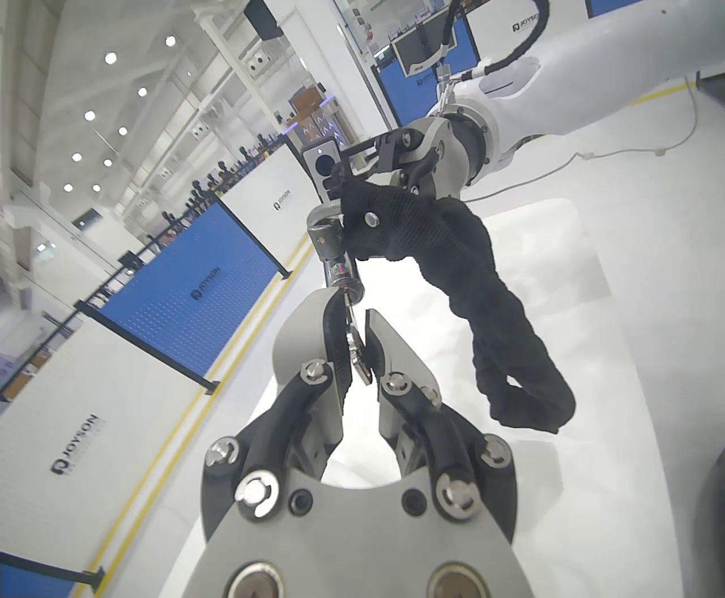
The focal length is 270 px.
Operator: How far does the keyhole @ x=353, y=290 lie from the point of view of this shot (metres)?
Robot: About 0.14m
Operator: Estimate the distance that separates the keyhole @ x=353, y=290 and the surface at x=599, y=308. Use metres.
Robot: About 0.33m
Operator: Work out which of the surface at x=106, y=192 and the surface at x=157, y=300 is closer to the camera.
Robot: The surface at x=157, y=300
Operator: 0.2m: is the surface at x=486, y=417 farther than that from the camera?
Robot: Yes
Operator: distance from camera to the surface at x=124, y=427 (metres)?
Robot: About 1.56m
Operator: how far away is the surface at x=161, y=441 from the camera in this shot
Use metres.
Robot: About 1.69m
